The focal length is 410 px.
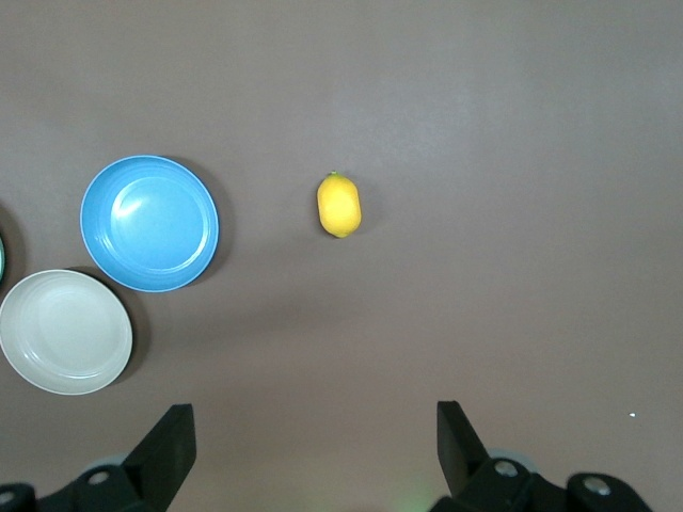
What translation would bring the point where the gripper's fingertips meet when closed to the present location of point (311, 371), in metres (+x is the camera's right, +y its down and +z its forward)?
(-0.042, 0.123, 0.498)

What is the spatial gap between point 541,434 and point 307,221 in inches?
20.69

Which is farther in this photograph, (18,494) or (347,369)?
(347,369)

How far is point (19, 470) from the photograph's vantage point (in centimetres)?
68.9

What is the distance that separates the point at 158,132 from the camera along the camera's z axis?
1.951ft

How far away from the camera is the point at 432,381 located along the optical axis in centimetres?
66.7

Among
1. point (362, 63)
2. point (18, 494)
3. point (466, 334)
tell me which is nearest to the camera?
point (18, 494)

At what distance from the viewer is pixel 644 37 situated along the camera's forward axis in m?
0.58

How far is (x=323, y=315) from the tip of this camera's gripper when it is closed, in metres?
0.48

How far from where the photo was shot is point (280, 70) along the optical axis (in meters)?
0.58

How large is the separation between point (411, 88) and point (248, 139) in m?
0.25

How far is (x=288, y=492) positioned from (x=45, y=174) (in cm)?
63.6

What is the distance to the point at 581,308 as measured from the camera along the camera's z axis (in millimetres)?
648

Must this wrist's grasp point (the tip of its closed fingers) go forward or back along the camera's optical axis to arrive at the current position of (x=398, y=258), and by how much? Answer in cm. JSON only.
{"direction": "forward", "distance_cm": 46.7}

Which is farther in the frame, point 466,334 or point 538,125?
point 466,334

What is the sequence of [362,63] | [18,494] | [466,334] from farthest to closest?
[466,334] > [362,63] > [18,494]

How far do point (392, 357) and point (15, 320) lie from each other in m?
0.58

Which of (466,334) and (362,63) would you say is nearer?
(362,63)

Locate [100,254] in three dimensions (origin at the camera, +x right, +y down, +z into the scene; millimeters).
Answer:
(-357, -5, 603)

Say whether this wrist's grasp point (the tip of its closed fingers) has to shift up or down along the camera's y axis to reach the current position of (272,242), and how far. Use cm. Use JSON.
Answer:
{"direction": "up", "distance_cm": 8.2}

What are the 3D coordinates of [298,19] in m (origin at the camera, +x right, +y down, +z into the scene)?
(-0.063, -0.331, 0.570)

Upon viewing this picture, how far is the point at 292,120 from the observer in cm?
59.4

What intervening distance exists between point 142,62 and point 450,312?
58.2cm

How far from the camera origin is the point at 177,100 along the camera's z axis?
587 millimetres

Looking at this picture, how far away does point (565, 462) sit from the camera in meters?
0.70

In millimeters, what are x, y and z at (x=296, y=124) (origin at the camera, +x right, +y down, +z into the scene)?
(-69, -193, 595)

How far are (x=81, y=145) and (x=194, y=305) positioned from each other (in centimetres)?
28.5
